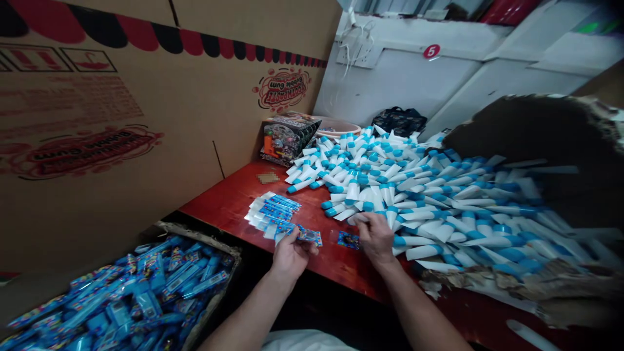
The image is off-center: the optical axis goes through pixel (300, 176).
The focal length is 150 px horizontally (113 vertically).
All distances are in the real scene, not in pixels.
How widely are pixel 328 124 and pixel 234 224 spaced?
2.714 feet

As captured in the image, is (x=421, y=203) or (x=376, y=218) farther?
(x=421, y=203)

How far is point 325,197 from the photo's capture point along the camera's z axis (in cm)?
52.3

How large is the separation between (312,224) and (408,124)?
0.724 m

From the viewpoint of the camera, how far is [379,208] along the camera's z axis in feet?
1.416

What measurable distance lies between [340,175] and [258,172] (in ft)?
0.997

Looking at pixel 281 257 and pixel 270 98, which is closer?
pixel 281 257

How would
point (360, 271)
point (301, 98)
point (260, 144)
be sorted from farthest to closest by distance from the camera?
point (301, 98) → point (260, 144) → point (360, 271)

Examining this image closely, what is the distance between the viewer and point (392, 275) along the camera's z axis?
28.0 centimetres

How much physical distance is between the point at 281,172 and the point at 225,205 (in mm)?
236

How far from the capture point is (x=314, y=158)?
0.616m

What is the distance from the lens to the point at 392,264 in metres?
0.291

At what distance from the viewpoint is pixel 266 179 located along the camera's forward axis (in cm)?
53.0

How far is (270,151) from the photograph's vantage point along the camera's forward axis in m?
0.602

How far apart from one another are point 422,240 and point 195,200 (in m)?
0.617

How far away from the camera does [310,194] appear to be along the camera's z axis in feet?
1.697

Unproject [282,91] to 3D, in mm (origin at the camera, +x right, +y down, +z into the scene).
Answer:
(-63, -388, 530)

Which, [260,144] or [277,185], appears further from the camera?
[260,144]

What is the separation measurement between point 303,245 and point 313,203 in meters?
0.172

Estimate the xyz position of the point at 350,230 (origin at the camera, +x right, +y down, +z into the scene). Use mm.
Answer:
(135, 198, 426)

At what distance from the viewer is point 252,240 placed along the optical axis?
0.370m

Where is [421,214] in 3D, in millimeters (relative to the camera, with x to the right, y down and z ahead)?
(328, 138, 420)

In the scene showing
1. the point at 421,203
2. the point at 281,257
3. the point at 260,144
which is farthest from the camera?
the point at 260,144
